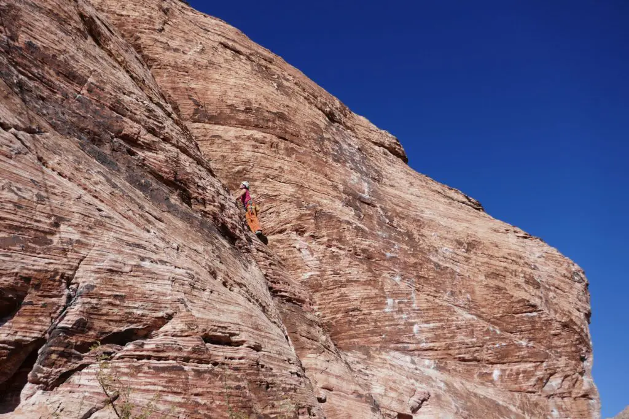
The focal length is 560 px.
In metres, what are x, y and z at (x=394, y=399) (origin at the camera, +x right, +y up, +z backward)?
(1.76, -4.19, -12.33)

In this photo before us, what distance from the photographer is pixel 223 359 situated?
23.8 ft

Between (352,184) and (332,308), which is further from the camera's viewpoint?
(352,184)

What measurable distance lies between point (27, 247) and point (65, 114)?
3.18 m

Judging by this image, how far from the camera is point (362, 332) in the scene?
13820mm

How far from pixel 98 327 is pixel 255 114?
10.3 m

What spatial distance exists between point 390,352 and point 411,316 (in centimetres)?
137

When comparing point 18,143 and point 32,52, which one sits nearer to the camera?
point 18,143

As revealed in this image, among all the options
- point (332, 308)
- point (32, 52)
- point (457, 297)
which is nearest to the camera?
point (32, 52)

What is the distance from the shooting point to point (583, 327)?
1875 centimetres

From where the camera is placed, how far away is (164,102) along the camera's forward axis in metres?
12.4

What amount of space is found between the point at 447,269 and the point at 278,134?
6.37m

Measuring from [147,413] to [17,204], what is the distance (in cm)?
278

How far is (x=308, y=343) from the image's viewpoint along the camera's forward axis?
10.7 metres

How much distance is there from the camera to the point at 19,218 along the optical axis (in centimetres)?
629

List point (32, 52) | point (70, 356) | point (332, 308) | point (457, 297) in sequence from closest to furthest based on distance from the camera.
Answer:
point (70, 356) < point (32, 52) < point (332, 308) < point (457, 297)

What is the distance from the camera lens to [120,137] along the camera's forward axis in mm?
9461

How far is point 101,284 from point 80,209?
3.53 ft

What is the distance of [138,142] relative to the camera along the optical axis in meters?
9.73

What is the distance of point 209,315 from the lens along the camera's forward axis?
747 cm

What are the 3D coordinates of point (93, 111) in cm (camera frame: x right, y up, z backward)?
(-368, 162, -930)

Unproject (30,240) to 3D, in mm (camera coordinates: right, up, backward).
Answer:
(-3187, -345, -6289)

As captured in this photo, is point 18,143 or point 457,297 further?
point 457,297
